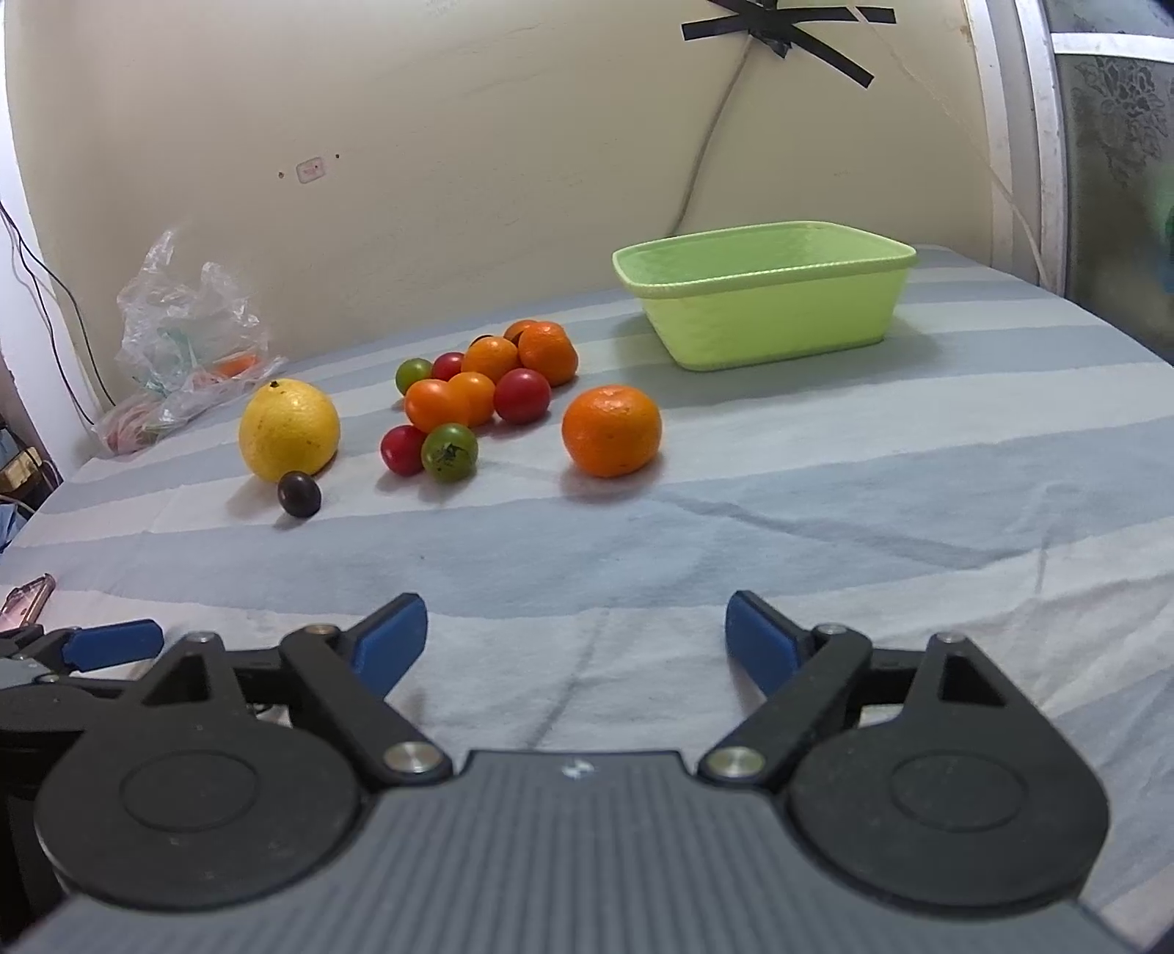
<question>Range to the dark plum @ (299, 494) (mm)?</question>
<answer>253</answer>
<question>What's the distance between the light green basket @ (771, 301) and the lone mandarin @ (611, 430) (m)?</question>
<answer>0.114</answer>
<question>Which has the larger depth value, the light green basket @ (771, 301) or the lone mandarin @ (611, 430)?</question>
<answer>light green basket</answer>
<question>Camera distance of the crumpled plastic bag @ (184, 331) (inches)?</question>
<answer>20.8</answer>
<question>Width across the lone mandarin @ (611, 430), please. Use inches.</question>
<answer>1.6</answer>
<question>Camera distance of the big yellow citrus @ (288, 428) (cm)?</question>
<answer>27.3</answer>
